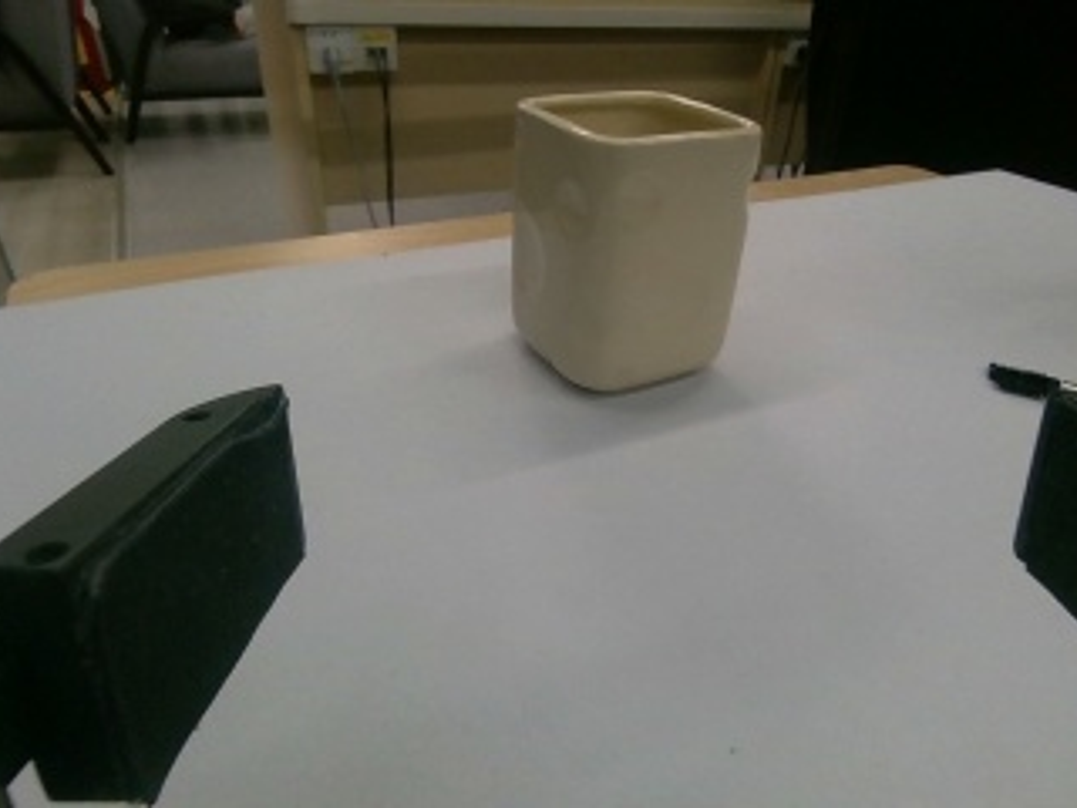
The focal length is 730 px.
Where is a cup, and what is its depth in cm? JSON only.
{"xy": [634, 237], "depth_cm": 26.9}
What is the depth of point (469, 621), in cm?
20.8
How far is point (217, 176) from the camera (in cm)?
281.3
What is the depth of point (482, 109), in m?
1.61
